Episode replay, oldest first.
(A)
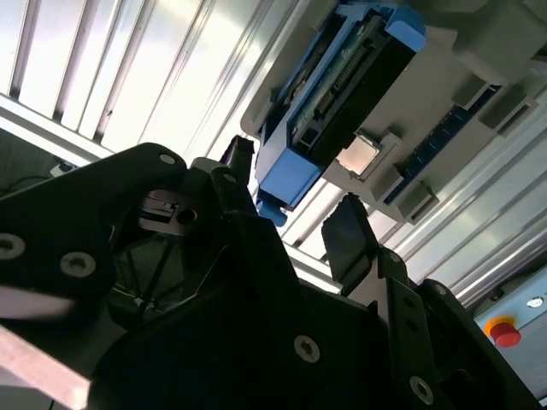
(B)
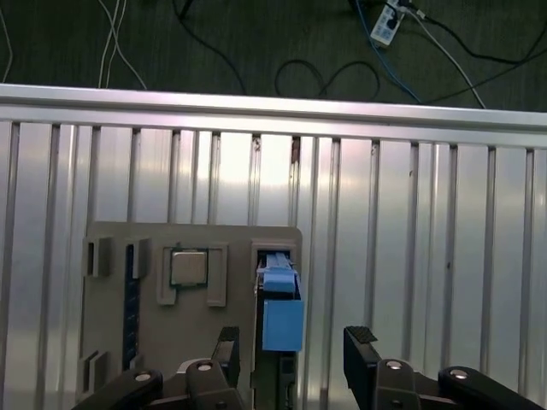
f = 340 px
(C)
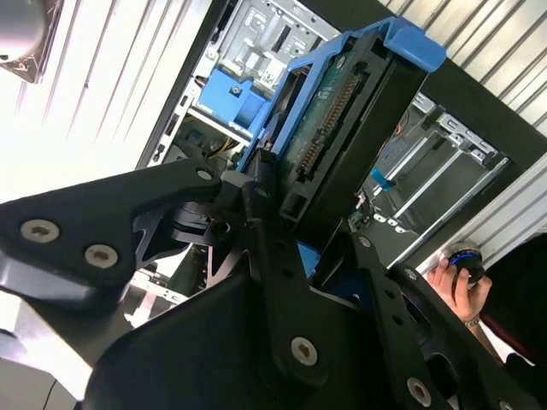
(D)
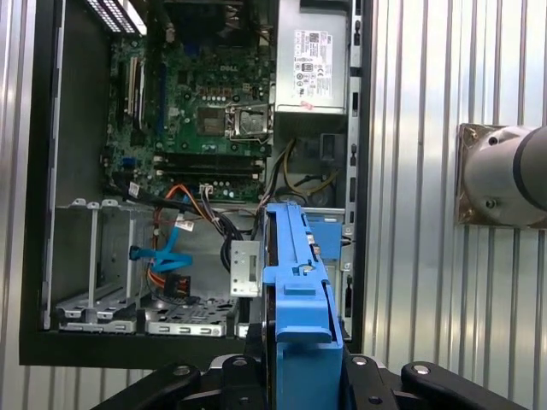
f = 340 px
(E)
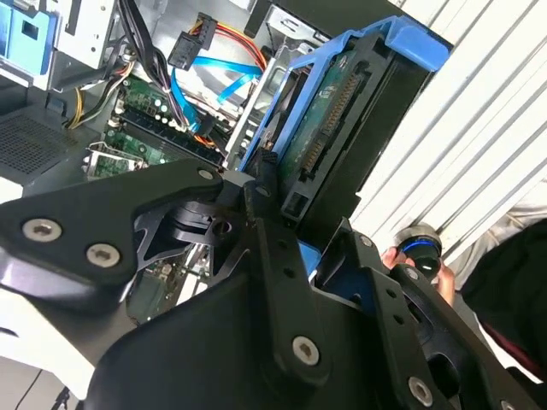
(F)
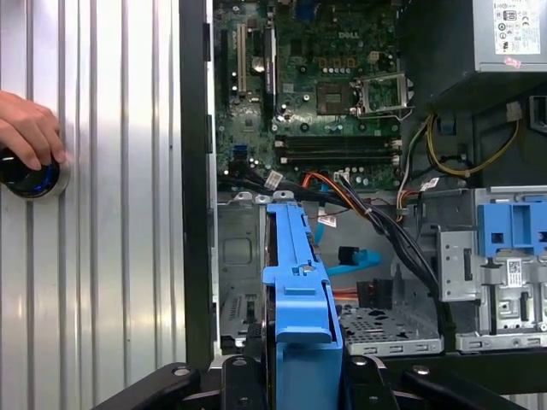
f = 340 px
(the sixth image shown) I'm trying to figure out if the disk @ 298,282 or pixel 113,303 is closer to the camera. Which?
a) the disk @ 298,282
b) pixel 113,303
a
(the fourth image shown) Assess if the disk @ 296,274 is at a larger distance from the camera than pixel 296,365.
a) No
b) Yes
b
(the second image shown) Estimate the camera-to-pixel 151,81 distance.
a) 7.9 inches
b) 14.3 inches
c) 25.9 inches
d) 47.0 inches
d
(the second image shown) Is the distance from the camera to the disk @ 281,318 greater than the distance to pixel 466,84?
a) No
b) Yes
a
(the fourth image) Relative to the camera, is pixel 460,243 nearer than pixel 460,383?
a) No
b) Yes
a
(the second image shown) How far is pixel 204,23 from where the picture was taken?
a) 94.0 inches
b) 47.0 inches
b
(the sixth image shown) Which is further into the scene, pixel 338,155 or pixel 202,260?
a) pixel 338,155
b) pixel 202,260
a
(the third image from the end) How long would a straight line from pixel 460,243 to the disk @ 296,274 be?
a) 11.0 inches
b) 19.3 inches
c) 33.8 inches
b
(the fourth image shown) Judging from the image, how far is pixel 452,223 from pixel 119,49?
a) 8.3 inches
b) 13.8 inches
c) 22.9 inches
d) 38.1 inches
c
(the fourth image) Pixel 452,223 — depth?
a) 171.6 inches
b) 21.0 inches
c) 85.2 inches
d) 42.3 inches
b
